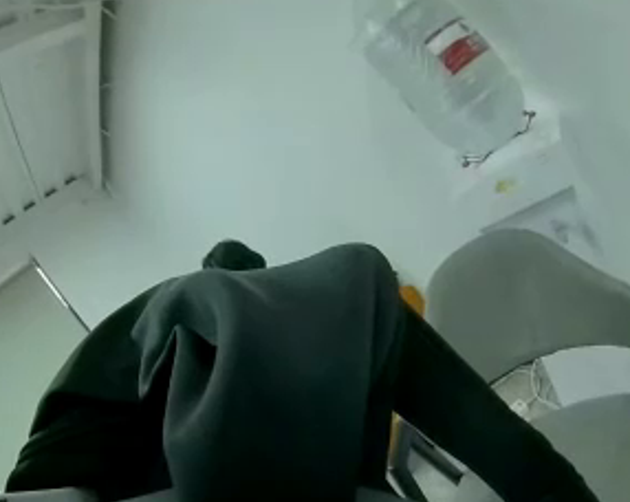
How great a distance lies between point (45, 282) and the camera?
2.849 metres

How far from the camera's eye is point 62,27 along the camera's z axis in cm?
158.9

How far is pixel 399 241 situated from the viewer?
1.413m

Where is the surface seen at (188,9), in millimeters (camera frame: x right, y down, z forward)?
(-577, -1217, 1446)

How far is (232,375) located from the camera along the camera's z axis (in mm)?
77

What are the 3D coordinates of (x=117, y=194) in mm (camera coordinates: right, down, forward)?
(-2048, -656, 3192)

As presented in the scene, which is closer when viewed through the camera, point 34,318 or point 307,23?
point 307,23

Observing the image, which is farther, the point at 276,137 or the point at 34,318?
the point at 34,318

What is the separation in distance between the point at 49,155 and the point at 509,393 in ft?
13.158

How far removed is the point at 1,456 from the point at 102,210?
2880 millimetres

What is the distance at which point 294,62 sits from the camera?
4.237ft

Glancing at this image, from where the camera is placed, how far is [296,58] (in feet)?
4.183

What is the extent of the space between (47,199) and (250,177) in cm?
285.3

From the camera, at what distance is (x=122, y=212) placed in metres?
3.355

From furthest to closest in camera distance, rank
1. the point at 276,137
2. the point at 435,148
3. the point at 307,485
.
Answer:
the point at 276,137 > the point at 435,148 > the point at 307,485

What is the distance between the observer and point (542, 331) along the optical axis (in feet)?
2.297

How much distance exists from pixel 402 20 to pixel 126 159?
260.7 centimetres
